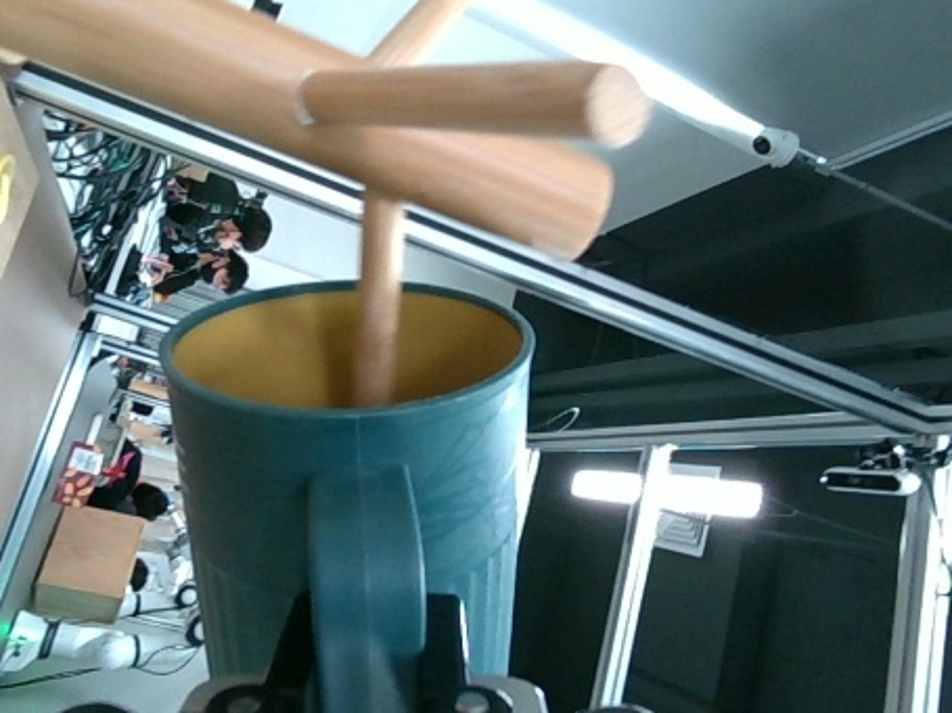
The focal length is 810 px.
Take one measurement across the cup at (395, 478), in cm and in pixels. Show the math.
Physical span ≈ 6.8 cm
Edges: (183, 478), (515, 478)
Apparent span = 515 − 183 = 332 px
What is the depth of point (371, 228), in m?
0.17
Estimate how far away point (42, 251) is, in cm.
116.7
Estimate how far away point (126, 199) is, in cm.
158.0
